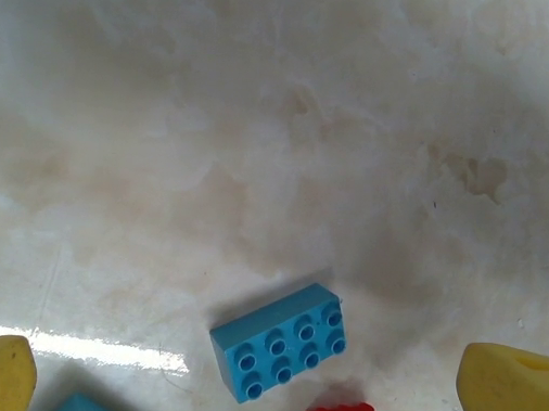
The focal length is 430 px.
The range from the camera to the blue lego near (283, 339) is 7.7 inches.
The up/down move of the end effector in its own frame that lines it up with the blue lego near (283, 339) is 2.8 inches down.
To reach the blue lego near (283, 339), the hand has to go right.
